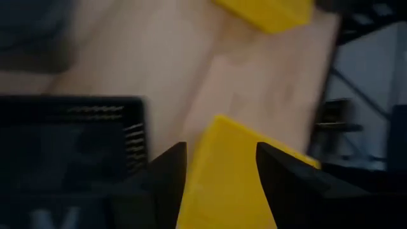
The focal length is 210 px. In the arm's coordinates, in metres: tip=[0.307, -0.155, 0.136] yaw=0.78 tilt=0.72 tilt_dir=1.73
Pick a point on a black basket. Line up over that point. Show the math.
Black basket: pixel (70, 137)
Spot straight below the gripper: (158, 157)
Error right in the picture ≈ -0.087 m
Error up in the picture ≈ 0.019 m
Picture right, in the arm's axes = (cos(yaw), sin(yaw)) = (cos(0.78), sin(0.78)) = (0.711, 0.703)
Picture up, in the arm's axes = (-sin(yaw), cos(yaw)) = (-0.703, 0.711)
Move = error right × picture right + error up × picture up = -0.087 × (0.711, 0.703) + 0.019 × (-0.703, 0.711) = (-0.075, -0.048) m
New position = tip + move = (0.307, -0.155) + (-0.075, -0.048) = (0.232, -0.203) m
Length of the move = √((-0.075)² + (-0.048)²) = 0.089 m
Lined up to begin with (within 0.02 m)? 0.089 ≥ 0.02, so no
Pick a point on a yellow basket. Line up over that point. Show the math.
Yellow basket: pixel (222, 158)
Spot straight below the gripper: (158, 157)
Error right in the picture ≈ 0.081 m
Error up in the picture ≈ -0.001 m
Picture right, in the arm's axes = (cos(yaw), sin(yaw)) = (cos(0.78), sin(0.78)) = (0.711, 0.703)
Picture up, in the arm's axes = (-sin(yaw), cos(yaw)) = (-0.703, 0.711)
Move = error right × picture right + error up × picture up = 0.081 × (0.711, 0.703) + (-0.001) × (-0.703, 0.711) = (0.058, 0.056) m
New position = tip + move = (0.307, -0.155) + (0.058, 0.056) = (0.365, -0.099) m
Length of the move = √(0.058² + 0.056²) = 0.081 m
Lined up to begin with (within 0.02 m)? 0.081 ≥ 0.02, so no
